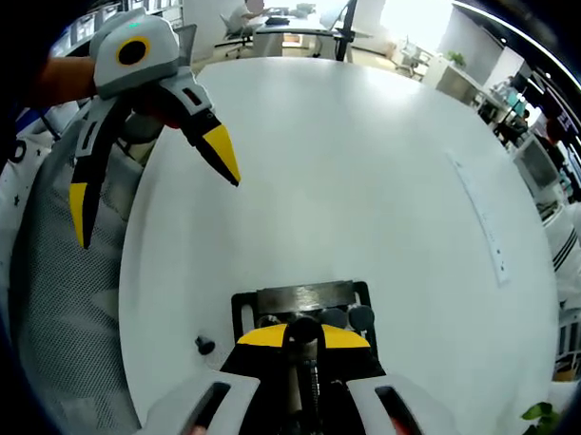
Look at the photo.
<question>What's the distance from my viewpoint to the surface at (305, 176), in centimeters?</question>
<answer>26.0 cm</answer>
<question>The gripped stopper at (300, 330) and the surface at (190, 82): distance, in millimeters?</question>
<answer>220 mm</answer>
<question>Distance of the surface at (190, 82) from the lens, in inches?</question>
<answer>5.4 in</answer>
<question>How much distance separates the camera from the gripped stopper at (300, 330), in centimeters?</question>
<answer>11.2 cm</answer>
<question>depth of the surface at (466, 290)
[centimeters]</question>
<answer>19.4 cm</answer>
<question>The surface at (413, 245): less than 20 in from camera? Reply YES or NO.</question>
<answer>YES</answer>
